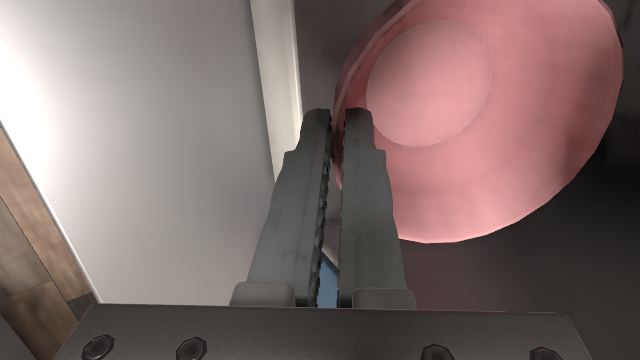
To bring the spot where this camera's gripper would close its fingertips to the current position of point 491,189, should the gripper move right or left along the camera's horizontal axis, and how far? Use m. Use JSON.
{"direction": "right", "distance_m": 0.081}

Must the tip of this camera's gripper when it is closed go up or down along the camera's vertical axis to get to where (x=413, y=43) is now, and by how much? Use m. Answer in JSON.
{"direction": "up", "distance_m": 0.042}

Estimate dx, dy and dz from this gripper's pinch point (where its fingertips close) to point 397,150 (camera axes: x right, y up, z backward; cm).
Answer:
(3.5, -0.7, -4.3)

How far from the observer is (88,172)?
225mm

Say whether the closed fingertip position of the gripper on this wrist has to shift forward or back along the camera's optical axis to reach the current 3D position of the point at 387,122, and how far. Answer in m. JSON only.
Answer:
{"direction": "forward", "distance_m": 0.037}

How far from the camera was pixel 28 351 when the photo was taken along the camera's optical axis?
1.179m

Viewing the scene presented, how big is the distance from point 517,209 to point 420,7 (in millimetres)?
105

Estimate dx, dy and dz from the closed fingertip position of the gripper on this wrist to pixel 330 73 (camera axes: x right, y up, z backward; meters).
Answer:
(-0.002, 0.036, -0.046)

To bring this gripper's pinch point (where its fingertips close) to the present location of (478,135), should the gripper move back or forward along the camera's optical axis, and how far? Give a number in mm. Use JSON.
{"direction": "forward", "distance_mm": 41}

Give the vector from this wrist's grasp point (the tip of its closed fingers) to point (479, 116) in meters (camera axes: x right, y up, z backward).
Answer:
(0.079, 0.011, -0.041)

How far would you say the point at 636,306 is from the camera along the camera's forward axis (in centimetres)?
19.6

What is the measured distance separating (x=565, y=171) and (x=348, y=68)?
0.115 metres

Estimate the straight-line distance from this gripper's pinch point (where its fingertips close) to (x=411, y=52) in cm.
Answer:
5.6

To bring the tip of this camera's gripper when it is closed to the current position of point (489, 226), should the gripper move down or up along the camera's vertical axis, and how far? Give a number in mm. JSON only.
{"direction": "down", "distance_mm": 47}

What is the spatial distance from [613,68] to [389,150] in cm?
10.1

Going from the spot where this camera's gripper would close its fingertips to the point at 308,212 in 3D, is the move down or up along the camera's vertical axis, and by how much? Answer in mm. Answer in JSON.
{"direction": "down", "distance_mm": 33}

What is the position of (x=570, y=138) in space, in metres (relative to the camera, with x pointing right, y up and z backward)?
(0.115, 0.019, -0.174)

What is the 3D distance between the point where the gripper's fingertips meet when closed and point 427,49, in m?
0.062

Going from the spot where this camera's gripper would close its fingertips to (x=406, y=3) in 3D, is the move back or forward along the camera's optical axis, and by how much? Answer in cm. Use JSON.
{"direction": "back", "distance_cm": 4.1}

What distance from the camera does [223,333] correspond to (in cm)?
6.0
